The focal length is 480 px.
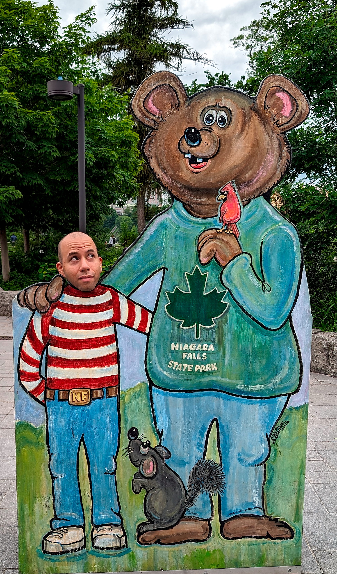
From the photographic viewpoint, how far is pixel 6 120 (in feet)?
37.4

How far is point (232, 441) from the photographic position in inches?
111

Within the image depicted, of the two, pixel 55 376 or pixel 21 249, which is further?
pixel 21 249

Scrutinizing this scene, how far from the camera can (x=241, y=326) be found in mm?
2780

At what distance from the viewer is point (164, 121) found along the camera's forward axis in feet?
8.84

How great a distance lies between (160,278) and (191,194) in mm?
505

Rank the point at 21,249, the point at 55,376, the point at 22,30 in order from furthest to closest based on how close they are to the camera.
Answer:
the point at 21,249 → the point at 22,30 → the point at 55,376

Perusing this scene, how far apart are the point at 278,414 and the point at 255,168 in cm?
143

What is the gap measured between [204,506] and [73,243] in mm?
1720

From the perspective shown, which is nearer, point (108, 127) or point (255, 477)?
point (255, 477)

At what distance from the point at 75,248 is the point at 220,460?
4.93 feet

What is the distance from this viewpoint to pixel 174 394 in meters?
2.78

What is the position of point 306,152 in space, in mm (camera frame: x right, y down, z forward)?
(2391, -2314, 8302)

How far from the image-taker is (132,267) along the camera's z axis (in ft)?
9.00

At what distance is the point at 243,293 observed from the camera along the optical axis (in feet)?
9.04

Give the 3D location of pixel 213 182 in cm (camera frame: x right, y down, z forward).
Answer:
(26, -58, 270)

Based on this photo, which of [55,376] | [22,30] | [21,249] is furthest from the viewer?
[21,249]

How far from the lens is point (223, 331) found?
278 centimetres

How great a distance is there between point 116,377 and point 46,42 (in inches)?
499

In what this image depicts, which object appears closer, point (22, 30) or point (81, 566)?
point (81, 566)

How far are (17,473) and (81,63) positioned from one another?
1298cm

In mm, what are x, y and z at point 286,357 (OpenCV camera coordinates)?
(693, 418, 2804)

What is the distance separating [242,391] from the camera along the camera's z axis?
280cm
